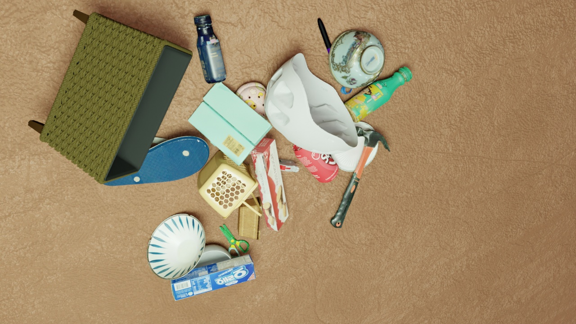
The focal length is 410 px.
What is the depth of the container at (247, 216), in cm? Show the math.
Edges: (250, 198), (248, 238)
Physical span ≈ 11.5 cm
Apparent span = √((250 - 248)² + (238 - 198)²) = 40 px
Depth = focal length · physical span / apparent span = 410 · 11.5 / 40 = 117.9 cm
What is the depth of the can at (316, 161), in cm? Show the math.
Edges: (295, 145), (330, 181)
Physical span ≈ 14.4 cm
Apparent span = √((330 - 295)² + (181 - 145)²) = 50 px
Depth = focal length · physical span / apparent span = 410 · 14.4 / 50 = 118.1 cm
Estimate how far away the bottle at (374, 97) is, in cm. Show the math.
Edges: (350, 114), (410, 70)
Physical span ≈ 21.2 cm
Apparent span = √((410 - 350)² + (114 - 70)²) = 74 px
Depth = focal length · physical span / apparent span = 410 · 21.2 / 74 = 117.5 cm
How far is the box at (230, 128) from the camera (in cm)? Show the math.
Edges: (203, 97), (258, 143)
Physical span ≈ 18.2 cm
Apparent span = √((258 - 203)² + (143 - 97)²) = 72 px
Depth = focal length · physical span / apparent span = 410 · 18.2 / 72 = 103.6 cm
